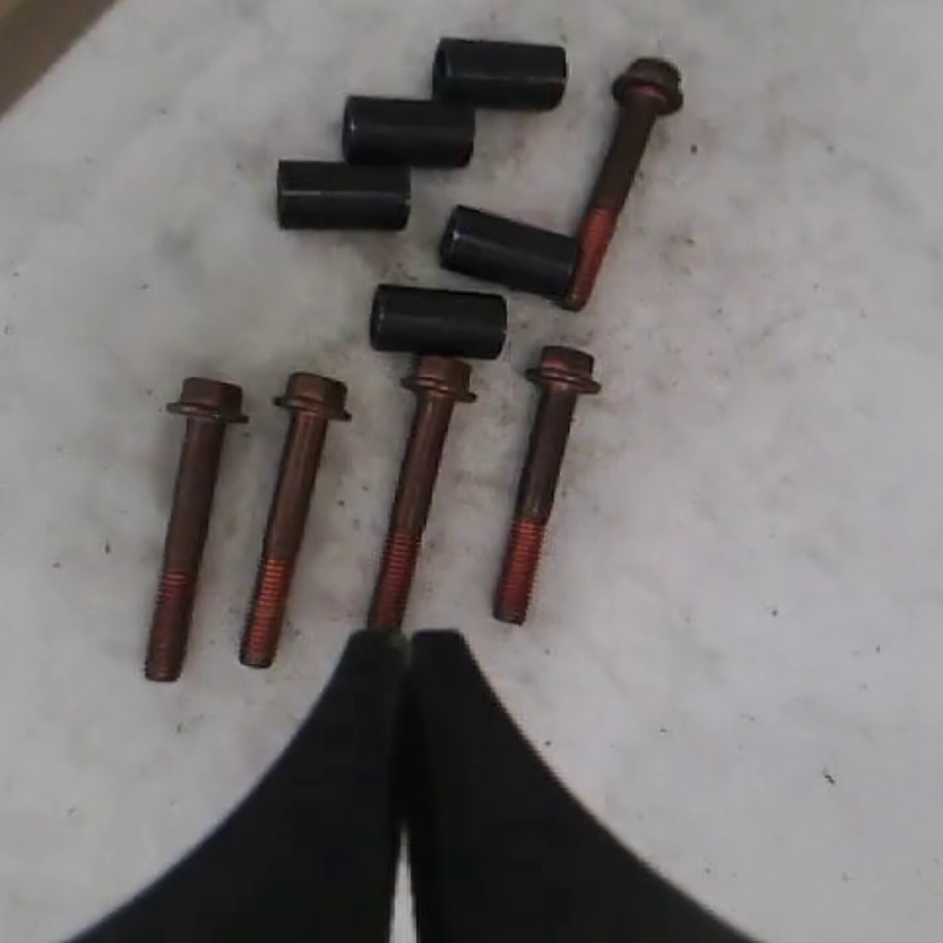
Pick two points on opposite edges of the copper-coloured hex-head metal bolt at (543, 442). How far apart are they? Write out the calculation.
Real size ~ 6.6 cm
Edges: (493, 599), (573, 351)
Size in the image = sqrt((573 - 493)**2 + (599 - 351)**2) = 261 px
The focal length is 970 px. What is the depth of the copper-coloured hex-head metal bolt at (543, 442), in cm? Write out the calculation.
Depth = focal length * real size / size in the image = 970 * 6.6 / 261 = 24.5 cm
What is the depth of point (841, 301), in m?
0.274
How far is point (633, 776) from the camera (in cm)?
25.0
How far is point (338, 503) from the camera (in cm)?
24.4
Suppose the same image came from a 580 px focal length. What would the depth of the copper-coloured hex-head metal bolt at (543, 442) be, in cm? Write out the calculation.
Depth = focal length * real size / size in the image = 580 * 6.6 / 261 = 14.7 cm
